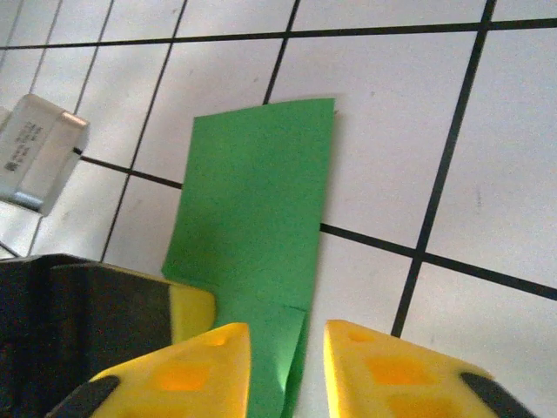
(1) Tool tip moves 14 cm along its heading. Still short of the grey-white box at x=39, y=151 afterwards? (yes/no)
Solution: no
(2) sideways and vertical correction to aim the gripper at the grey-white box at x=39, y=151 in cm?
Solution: left: 9.5 cm and up: 3.4 cm
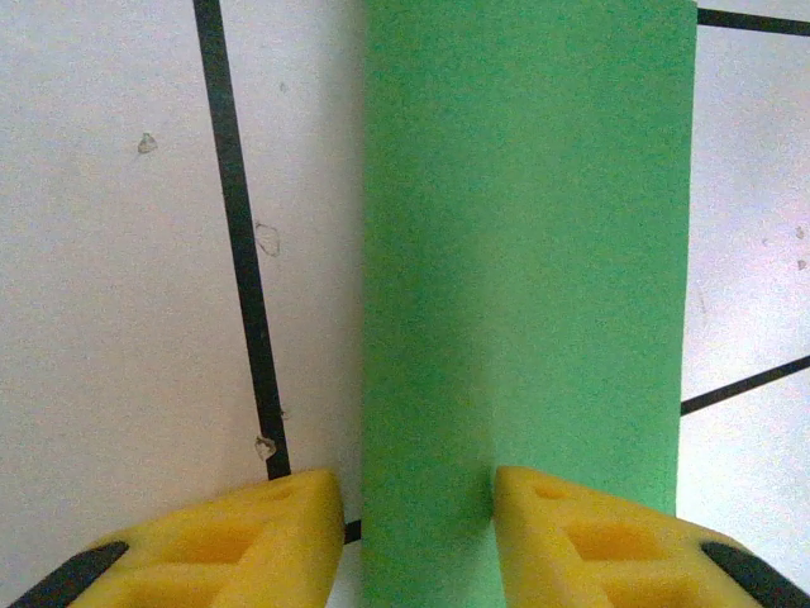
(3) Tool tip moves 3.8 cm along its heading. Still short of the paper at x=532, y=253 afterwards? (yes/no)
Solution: no
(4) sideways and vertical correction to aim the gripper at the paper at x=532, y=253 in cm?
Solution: right: 2.4 cm and up: 3.8 cm
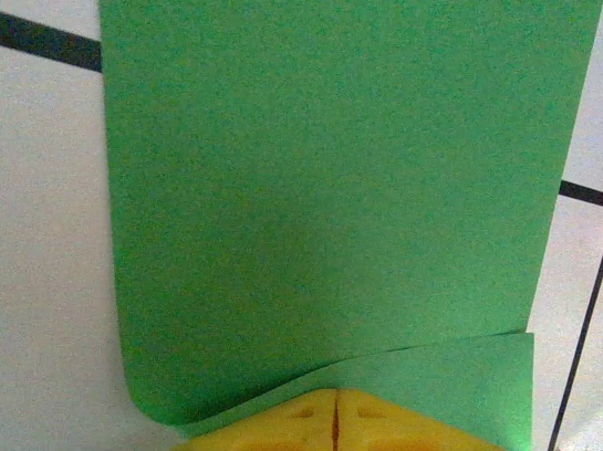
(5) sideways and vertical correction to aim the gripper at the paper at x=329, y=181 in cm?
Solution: left: 0.1 cm and up: 4.8 cm
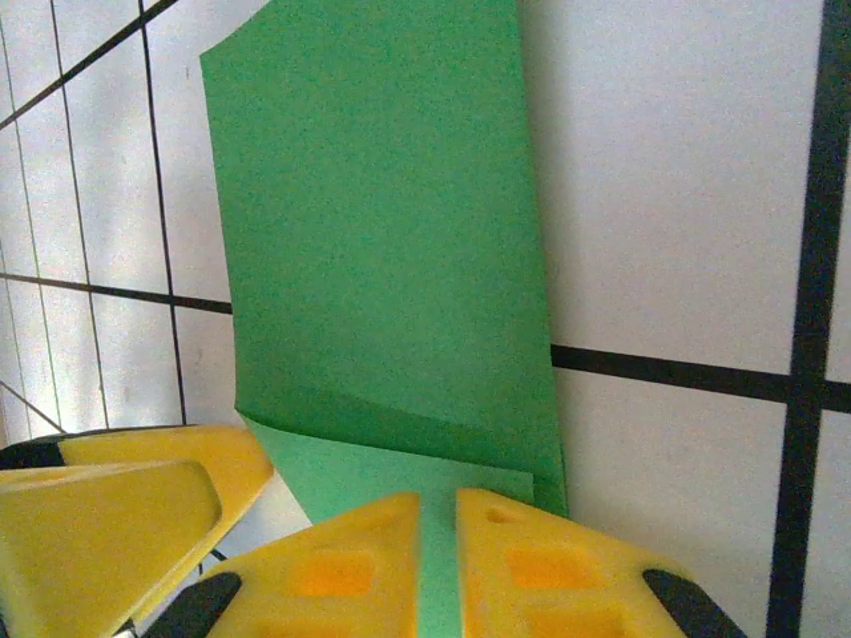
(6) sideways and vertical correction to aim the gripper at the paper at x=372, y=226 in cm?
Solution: left: 1.4 cm and up: 4.0 cm
